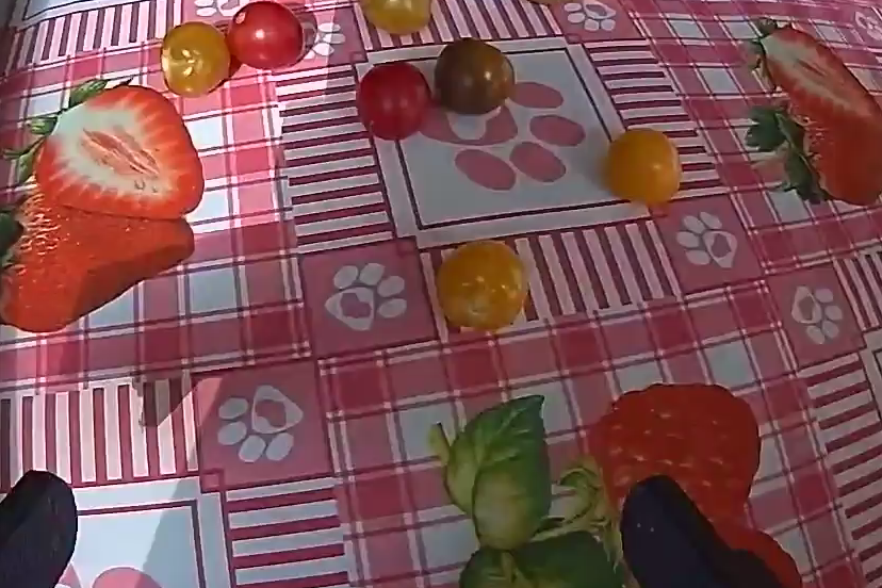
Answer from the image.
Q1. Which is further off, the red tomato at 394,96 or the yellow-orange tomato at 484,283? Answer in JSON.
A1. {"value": "red tomato"}

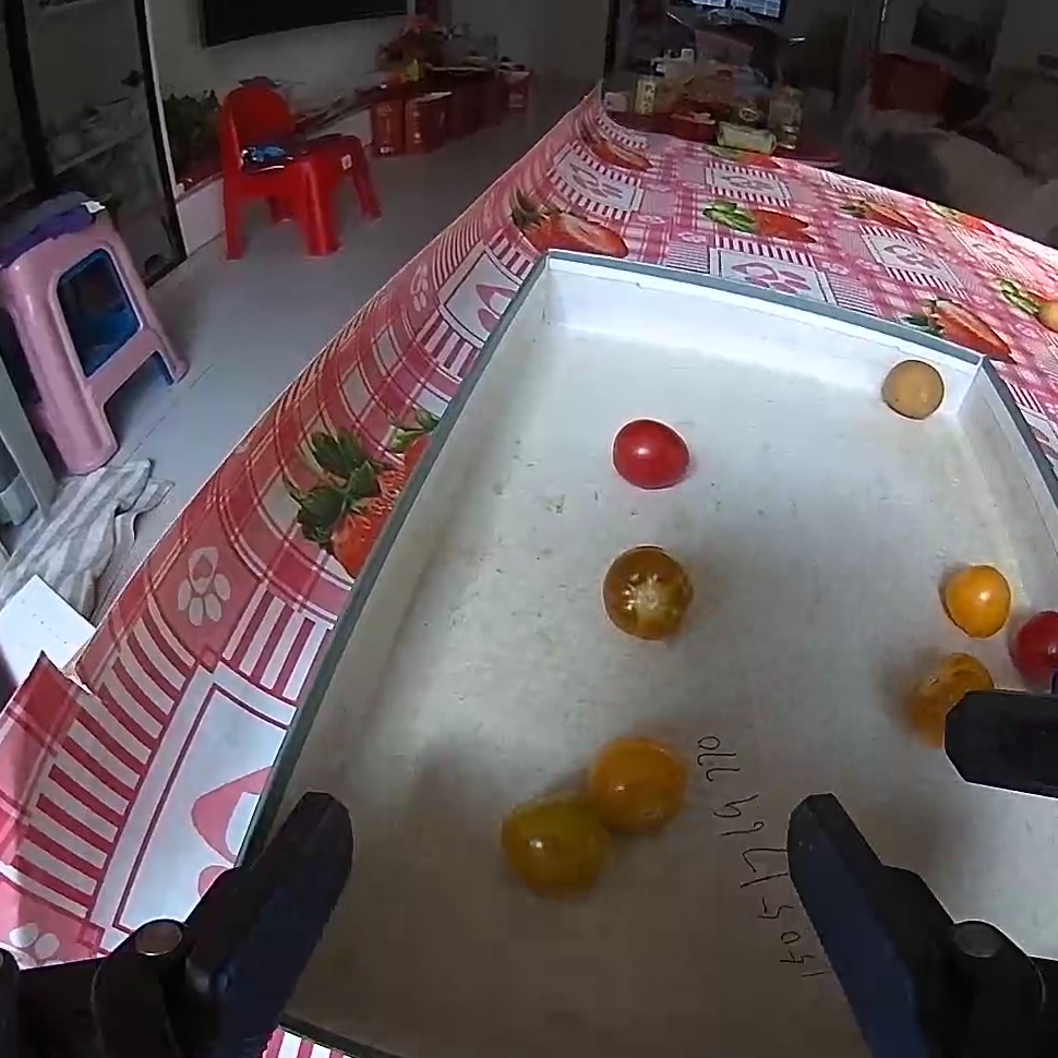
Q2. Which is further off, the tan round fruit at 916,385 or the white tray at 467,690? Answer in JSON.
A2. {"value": "tan round fruit"}

